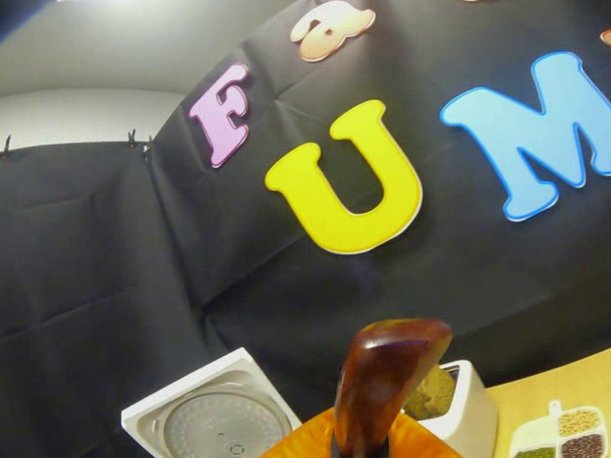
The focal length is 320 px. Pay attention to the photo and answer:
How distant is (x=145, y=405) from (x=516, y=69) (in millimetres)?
917

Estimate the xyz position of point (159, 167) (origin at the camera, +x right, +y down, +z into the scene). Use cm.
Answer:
(-56.9, -28.8, 109.0)

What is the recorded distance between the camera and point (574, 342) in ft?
1.328

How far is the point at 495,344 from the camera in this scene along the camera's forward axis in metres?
0.509

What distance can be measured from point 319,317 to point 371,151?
1.527 feet

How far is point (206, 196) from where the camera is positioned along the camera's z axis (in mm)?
932

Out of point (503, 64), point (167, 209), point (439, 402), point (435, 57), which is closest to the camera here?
point (439, 402)

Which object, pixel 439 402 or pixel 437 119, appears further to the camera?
pixel 437 119

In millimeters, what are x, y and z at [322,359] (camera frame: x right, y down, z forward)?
(38, 389, 757)

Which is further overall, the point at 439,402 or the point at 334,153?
the point at 334,153

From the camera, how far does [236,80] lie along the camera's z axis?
0.855 meters

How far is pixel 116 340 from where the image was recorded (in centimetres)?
94.4

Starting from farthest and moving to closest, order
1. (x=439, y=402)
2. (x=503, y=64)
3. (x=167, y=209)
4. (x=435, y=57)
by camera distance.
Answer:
(x=167, y=209)
(x=435, y=57)
(x=503, y=64)
(x=439, y=402)

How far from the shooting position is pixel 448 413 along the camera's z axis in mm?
324

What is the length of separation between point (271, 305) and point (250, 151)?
475 mm

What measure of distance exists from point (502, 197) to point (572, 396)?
0.448m

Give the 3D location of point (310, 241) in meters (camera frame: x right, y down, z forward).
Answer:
(0.011, 0.033, 0.738)

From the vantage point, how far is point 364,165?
645 millimetres

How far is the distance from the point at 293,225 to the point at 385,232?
0.762ft

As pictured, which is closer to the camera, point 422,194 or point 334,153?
point 422,194

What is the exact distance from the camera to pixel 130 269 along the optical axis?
1127 millimetres

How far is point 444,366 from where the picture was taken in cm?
45.6

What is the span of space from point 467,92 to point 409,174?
23.8cm
